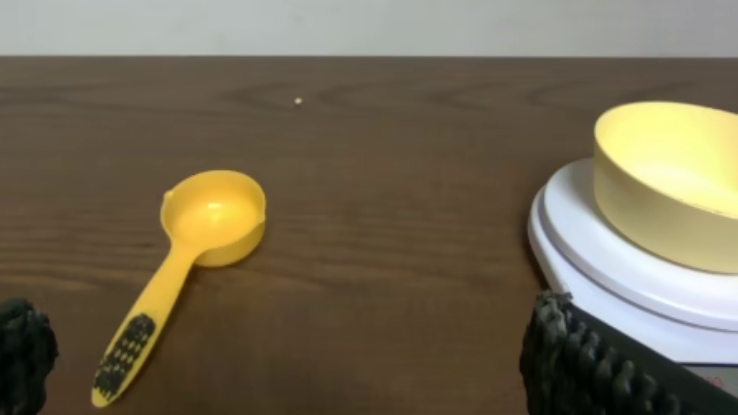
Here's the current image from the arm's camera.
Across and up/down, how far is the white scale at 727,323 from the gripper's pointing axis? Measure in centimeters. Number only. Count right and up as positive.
(21.3, -12.1)
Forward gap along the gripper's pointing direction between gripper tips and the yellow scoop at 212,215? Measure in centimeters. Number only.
22.6
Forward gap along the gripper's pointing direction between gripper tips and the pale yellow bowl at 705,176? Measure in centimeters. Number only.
21.9
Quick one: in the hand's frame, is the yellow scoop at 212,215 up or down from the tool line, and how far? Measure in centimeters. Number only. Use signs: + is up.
-12.7
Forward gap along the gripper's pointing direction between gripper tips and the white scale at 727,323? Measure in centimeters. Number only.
12.4
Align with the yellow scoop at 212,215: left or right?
left
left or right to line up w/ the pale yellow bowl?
right
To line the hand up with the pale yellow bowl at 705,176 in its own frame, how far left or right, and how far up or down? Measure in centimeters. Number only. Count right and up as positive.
(25.9, -9.3)
